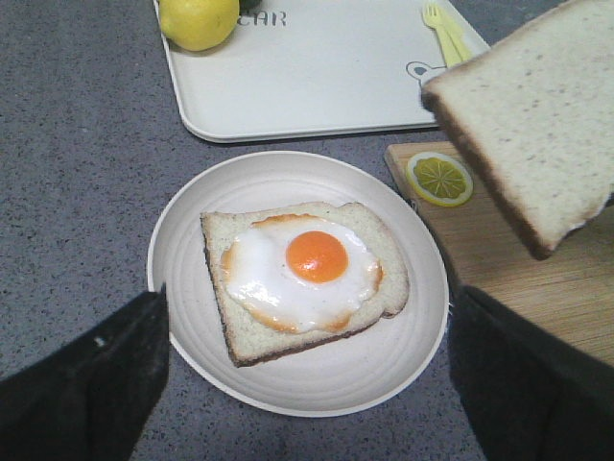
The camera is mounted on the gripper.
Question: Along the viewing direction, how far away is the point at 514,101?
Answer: 0.245 m

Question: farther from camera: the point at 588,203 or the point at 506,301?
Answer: The point at 506,301

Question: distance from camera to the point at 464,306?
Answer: 0.105 m

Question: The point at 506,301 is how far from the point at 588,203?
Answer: 0.138 m

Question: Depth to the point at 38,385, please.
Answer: 0.071 m

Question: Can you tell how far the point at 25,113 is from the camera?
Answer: 0.374 m

